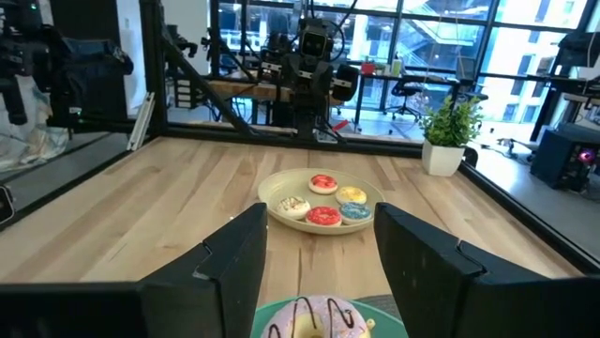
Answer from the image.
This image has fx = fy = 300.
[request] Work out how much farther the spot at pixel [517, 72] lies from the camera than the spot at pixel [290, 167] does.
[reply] 2.97 metres
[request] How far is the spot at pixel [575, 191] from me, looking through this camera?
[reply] 3.11 metres
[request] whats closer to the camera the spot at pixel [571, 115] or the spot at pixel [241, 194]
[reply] the spot at pixel [241, 194]
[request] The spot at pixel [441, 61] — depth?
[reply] 3.63 metres
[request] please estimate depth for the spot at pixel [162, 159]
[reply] 0.63 metres
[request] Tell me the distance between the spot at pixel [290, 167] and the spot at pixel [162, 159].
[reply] 0.26 metres
